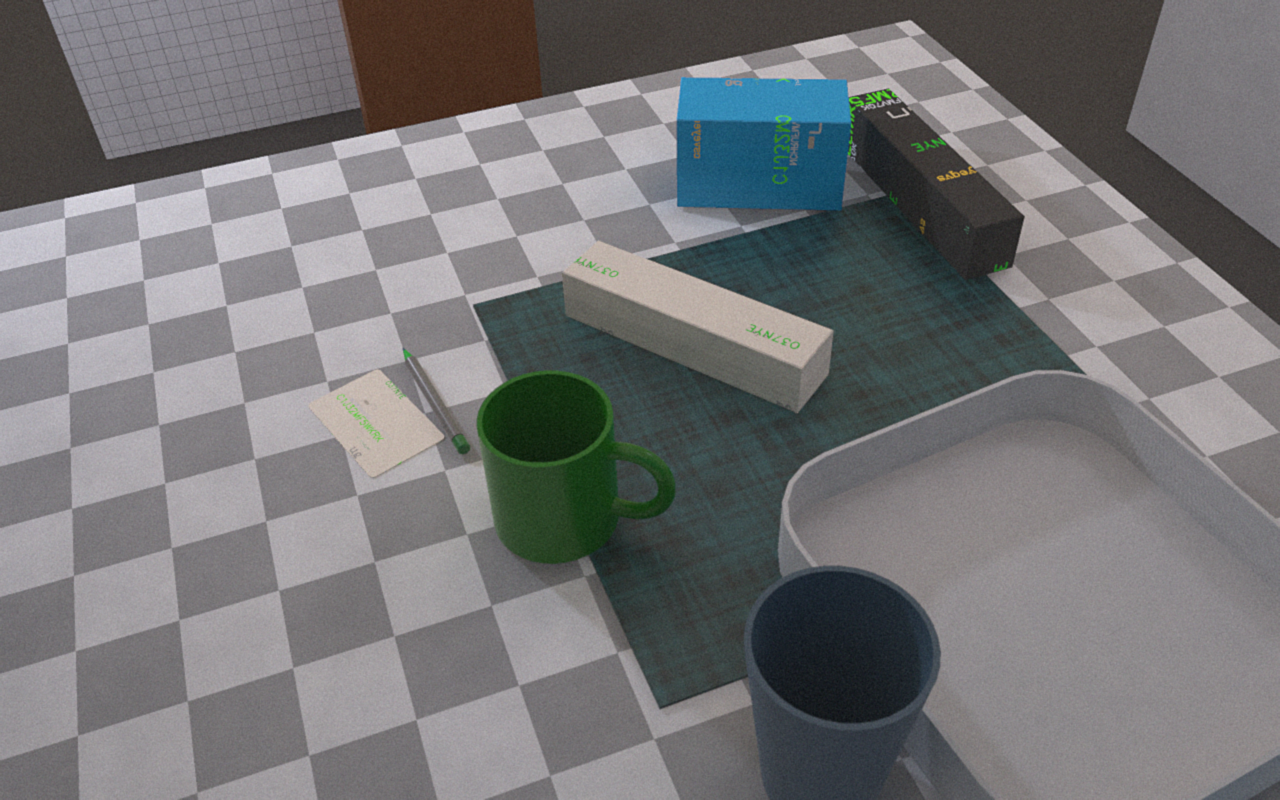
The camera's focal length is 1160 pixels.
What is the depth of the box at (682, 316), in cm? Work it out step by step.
Actual span ≈ 19.0 cm
Edges: (567, 268), (826, 376)
Apparent span = √((826 − 567)² + (376 − 268)²) = 281 px
Distance from the camera = focal length × actual span / apparent span = 1160 × 19.0 / 281 = 78.4 cm
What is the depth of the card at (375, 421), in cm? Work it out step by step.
Actual span ≈ 5.3 cm
Edges: (345, 448), (405, 396)
Apparent span = √((405 − 345)² + (448 − 396)²) = 79 px
Distance from the camera = focal length × actual span / apparent span = 1160 × 5.3 / 79 = 77.8 cm
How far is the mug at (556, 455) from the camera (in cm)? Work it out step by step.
Actual span ≈ 10.6 cm
Edges: (514, 378), (605, 541)
Apparent span = √((605 − 514)² + (541 − 378)²) = 187 px
Distance from the camera = focal length × actual span / apparent span = 1160 × 10.6 / 187 = 65.8 cm
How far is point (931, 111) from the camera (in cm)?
100.8
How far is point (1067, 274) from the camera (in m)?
0.84
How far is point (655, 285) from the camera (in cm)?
77.8
